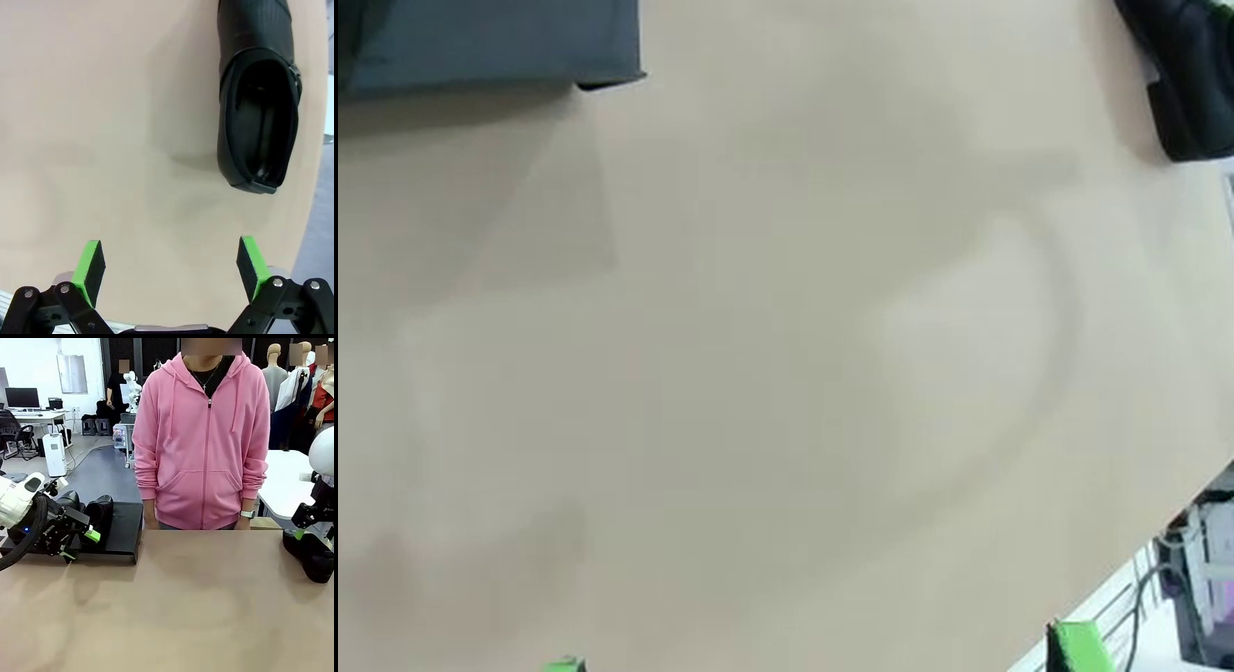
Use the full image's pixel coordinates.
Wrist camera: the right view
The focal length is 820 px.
Question: Estimate depth: the point at column 380, row 404. Reply in plain English.
Answer: It's about 28 centimetres away.

Question: From the camera's point of view, is the point at column 815, row 623 or the point at column 477, row 221 farther away? Reply in plain English.
Answer: The point at column 815, row 623 sits farther back.

Question: Which is closer to the camera if you compare the point at column 408, row 602 and the point at column 942, row 144? Reply in plain English.
Answer: the point at column 408, row 602

Question: Please compute the straight-line distance between the point at column 477, row 221 and the point at column 997, row 435. Reply in plain English.
Answer: Roughly 32 centimetres in a straight line.

Question: What's the depth to the point at column 997, row 435? Reply in plain English.
Answer: Looks like 48 centimetres.

Question: From this vantage point, how far off is the point at column 921, row 391? Reply in plain English.
Answer: 45 centimetres.

Question: What is the true 3D distance from the point at column 815, row 623 to the point at column 408, row 602? Reply in plain English.
Answer: Somewhere around 20 centimetres.

